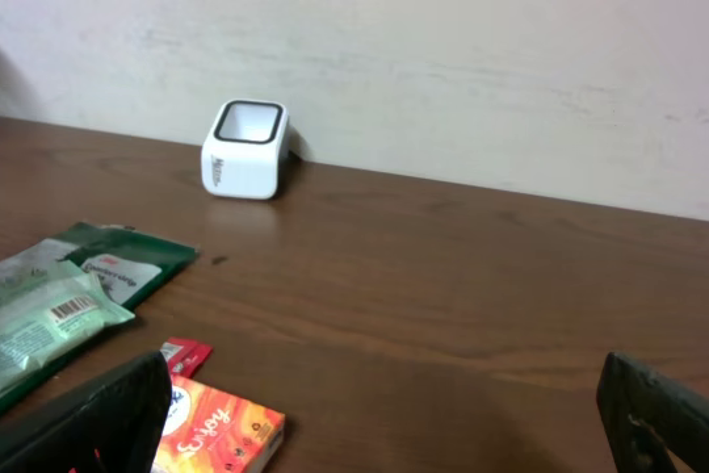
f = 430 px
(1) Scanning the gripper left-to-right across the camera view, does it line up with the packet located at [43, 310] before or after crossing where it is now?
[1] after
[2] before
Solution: 2
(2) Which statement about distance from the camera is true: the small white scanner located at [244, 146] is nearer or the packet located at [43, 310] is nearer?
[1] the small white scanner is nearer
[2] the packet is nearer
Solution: 2
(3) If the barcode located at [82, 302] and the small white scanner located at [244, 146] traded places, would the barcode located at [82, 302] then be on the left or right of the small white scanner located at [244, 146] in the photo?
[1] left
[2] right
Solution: 2
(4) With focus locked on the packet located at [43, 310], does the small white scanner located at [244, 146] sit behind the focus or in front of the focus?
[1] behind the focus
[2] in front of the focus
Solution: 1
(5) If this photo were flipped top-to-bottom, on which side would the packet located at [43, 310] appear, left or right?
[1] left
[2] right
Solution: 1
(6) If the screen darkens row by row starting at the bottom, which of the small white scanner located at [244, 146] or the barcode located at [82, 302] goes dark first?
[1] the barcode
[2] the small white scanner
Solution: 1
